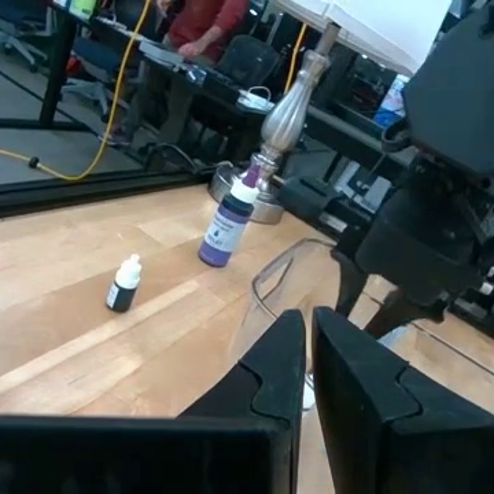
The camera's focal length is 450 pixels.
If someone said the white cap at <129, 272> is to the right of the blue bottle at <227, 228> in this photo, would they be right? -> no
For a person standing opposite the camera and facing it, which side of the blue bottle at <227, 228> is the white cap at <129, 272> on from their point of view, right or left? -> right
